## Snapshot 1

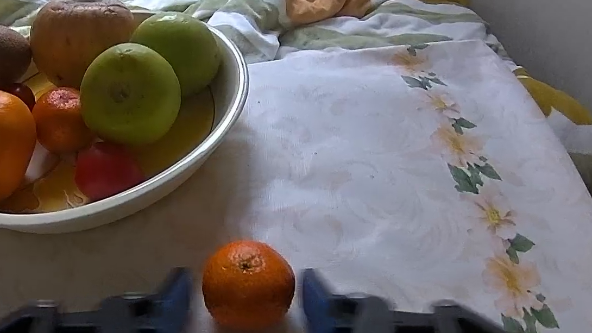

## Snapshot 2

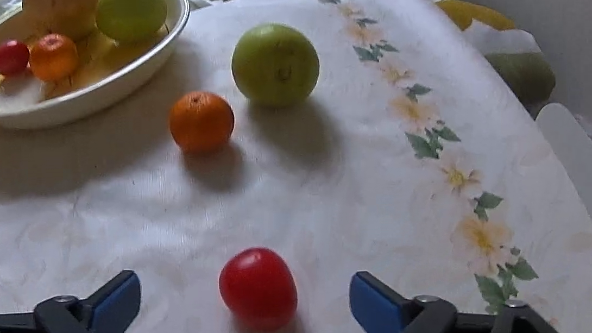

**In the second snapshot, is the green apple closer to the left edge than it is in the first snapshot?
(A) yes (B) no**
(B) no

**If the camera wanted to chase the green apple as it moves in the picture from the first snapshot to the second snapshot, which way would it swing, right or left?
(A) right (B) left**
(A) right

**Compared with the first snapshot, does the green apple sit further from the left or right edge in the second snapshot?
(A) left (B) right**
(A) left

